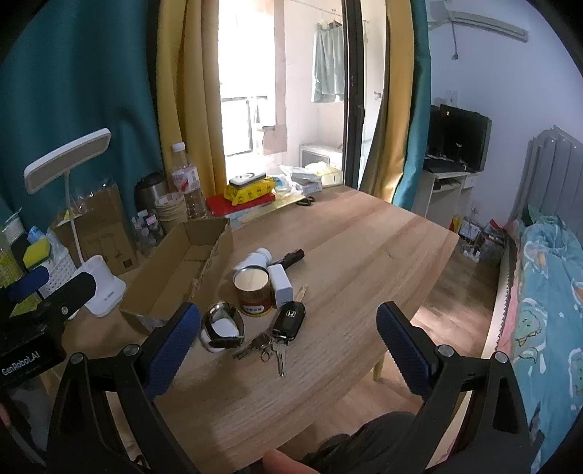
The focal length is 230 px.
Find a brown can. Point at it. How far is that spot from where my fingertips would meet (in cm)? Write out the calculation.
Where the fingertips would meet: pixel (290, 300), depth ≈ 12.9 cm
Brown can: pixel (251, 280), depth ≈ 32.3 cm
Ahead = object depth − fingertip depth = 32.3 − 12.9 = 19.4 cm
Right of the fingertips ≈ -5.4 cm
Down from the fingertips ≈ 2.5 cm
Distance = √(ahead² + right² + down²) = √(19.4² + (-5.4)² + 2.5²) = 20.3 cm
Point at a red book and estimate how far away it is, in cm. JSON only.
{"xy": [219, 206], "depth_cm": 58.1}
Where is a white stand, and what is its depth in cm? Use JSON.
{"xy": [448, 201], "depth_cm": 126.7}
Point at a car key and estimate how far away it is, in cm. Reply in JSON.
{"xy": [290, 318], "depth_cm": 31.2}
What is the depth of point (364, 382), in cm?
79.9
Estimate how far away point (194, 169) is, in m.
0.512
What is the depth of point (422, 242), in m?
0.468
